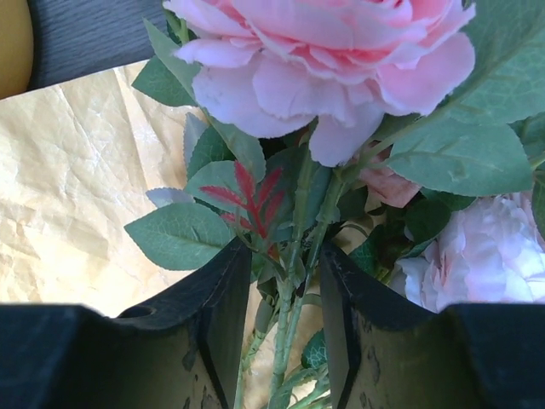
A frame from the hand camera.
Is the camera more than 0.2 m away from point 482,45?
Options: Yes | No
No
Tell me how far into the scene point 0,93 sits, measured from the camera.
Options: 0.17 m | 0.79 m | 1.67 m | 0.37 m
0.17 m
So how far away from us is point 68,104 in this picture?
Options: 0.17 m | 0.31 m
0.17 m
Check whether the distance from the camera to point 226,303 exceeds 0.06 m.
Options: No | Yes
Yes
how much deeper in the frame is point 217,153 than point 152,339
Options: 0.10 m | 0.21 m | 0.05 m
0.10 m
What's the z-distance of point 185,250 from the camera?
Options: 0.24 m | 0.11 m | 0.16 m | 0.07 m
0.16 m
